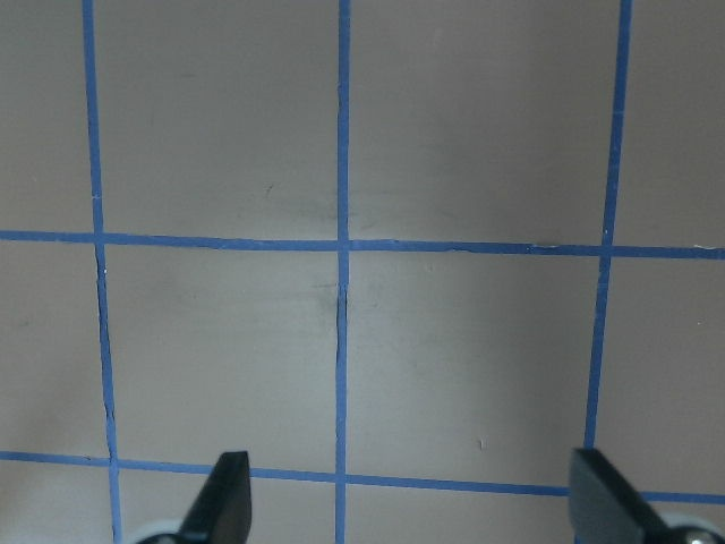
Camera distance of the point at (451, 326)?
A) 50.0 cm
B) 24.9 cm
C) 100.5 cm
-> A)
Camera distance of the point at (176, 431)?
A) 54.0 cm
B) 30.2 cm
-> A)
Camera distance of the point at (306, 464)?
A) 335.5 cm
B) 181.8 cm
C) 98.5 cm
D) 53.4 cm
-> D)
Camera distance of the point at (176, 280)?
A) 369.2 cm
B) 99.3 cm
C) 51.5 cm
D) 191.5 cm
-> C)
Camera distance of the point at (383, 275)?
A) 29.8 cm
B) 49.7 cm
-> B)
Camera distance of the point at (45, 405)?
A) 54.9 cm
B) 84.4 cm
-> A)
